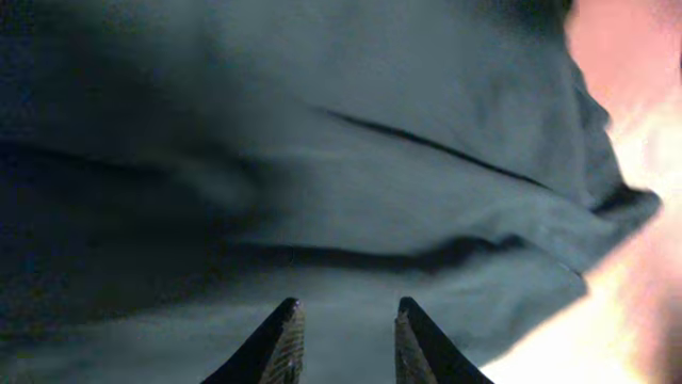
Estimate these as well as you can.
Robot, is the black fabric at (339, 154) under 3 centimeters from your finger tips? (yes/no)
No

